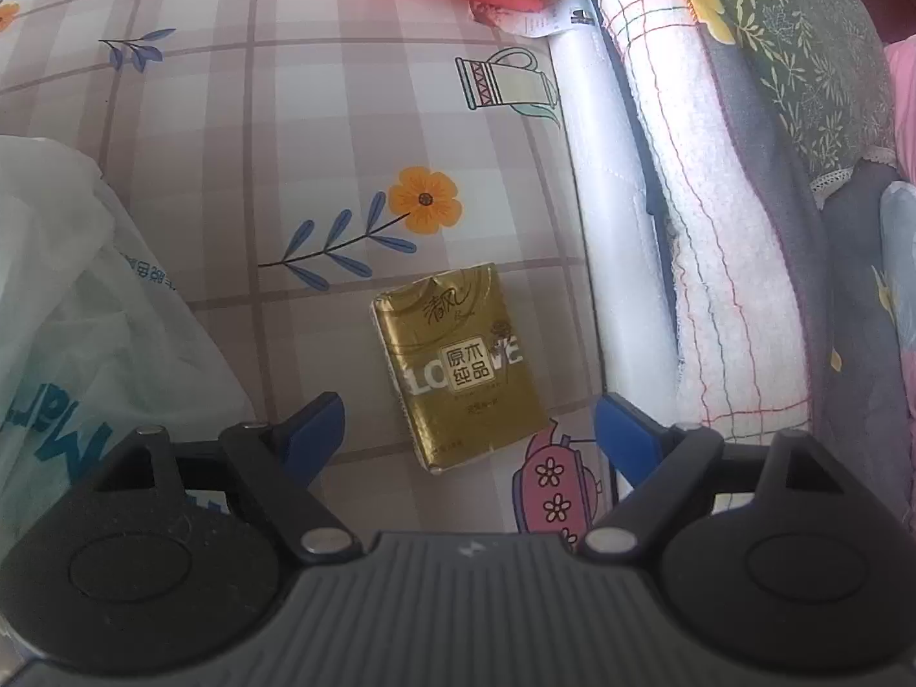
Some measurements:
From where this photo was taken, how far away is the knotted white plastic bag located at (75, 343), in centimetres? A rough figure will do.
10 centimetres

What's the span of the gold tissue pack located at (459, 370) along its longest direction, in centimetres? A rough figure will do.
7 centimetres

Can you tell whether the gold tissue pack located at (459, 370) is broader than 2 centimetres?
Yes

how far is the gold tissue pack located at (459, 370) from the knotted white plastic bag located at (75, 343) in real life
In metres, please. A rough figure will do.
0.14 metres

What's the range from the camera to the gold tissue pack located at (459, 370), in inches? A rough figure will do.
7 inches

